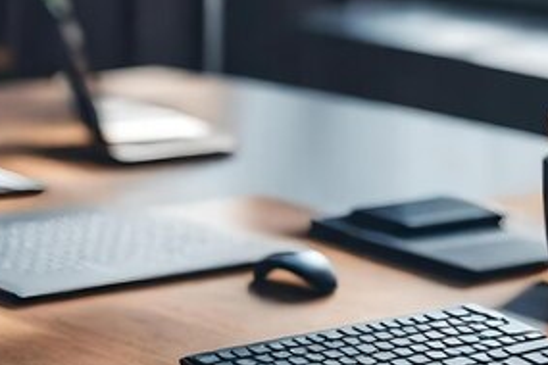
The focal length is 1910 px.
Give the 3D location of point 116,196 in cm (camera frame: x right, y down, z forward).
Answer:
(-21, 2, 253)

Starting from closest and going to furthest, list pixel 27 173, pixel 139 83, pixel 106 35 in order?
pixel 27 173, pixel 139 83, pixel 106 35

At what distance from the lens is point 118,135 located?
9.35 feet

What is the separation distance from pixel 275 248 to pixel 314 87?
2.66 meters

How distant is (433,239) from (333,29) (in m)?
2.52

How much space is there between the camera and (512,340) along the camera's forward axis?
174 cm

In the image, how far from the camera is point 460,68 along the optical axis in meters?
4.23

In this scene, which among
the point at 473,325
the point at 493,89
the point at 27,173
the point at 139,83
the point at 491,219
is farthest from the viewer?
the point at 493,89

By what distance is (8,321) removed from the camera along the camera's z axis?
193 centimetres

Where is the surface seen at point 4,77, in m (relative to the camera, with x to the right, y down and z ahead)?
(-0.69, -0.27, 4.88)

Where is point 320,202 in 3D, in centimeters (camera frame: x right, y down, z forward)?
(6, 3, 250)

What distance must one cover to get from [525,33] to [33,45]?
1290 mm

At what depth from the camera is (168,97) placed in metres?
3.34

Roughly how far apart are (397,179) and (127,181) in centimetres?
37

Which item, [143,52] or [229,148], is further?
[143,52]

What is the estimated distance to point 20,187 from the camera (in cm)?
256

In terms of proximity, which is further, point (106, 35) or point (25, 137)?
point (106, 35)

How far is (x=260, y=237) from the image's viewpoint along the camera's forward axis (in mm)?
2283

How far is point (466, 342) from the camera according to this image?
174 cm

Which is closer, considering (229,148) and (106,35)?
(229,148)

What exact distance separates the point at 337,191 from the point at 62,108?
31.5 inches

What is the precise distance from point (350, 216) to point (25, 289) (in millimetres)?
462

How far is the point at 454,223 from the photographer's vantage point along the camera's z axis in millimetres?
2247
